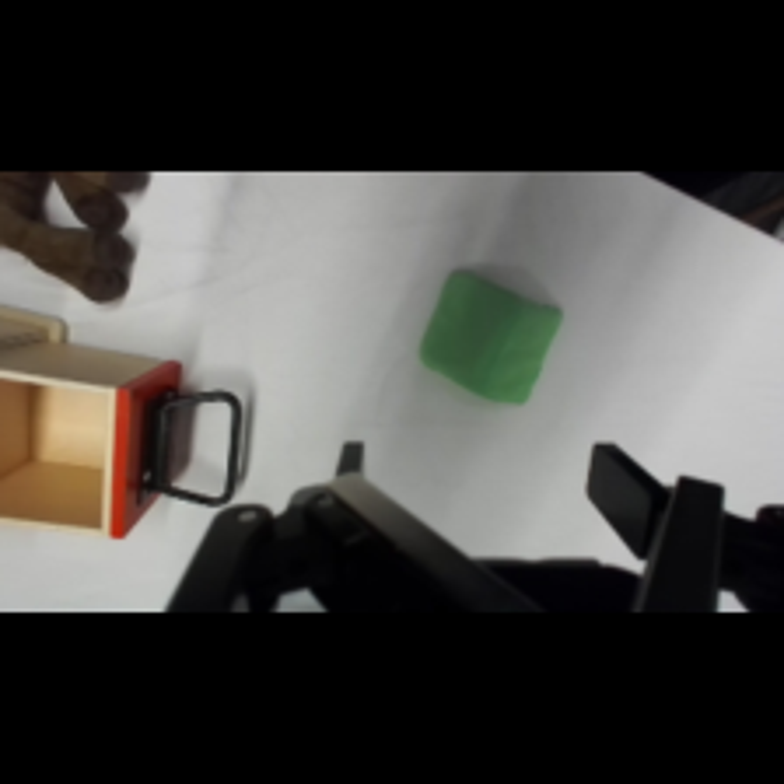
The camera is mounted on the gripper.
Would the green block make it through a 0.07 m-wide passage?
No.
At what distance from the camera does the green block appear?
The depth is 0.312 m.
What's the depth of the brown toy at x=92, y=260 in this frame?
Around 0.313 m.
